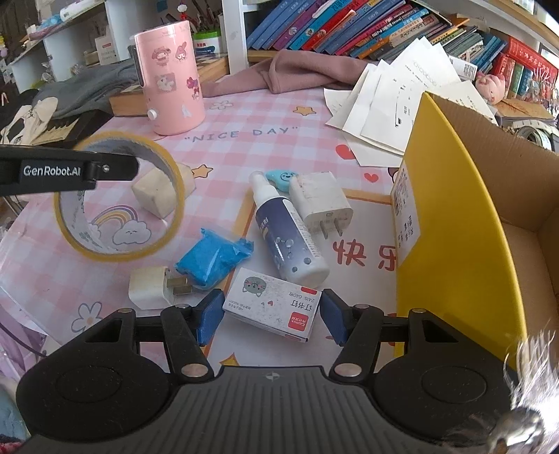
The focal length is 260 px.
the small white staple box located at (x=278, y=306) longest dimension: 48 mm
farther object (the small white staple box located at (x=278, y=306) | the yellow cardboard box located at (x=476, y=191)): the small white staple box
